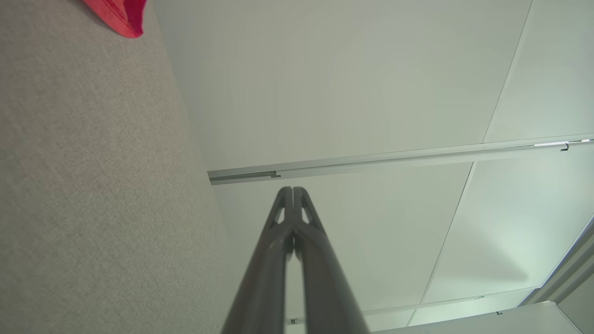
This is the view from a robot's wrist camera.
Relative to the camera, pixel (534, 170) sits at a depth of 66.5 cm.
Between pixel (382, 93) and pixel (142, 123), the one that comes first in depth is pixel (142, 123).
The estimated depth of pixel (520, 131) from the camera is 59.5 cm.
Measured from the camera, pixel (294, 133) is 56.7 cm away.
Relative to the camera, pixel (249, 169) sits at a depth of 62.6 cm.
The actual distance between pixel (249, 169) and pixel (520, 131) is close to 74.2 cm.
Pixel (177, 236) is at a depth of 29.1 cm.
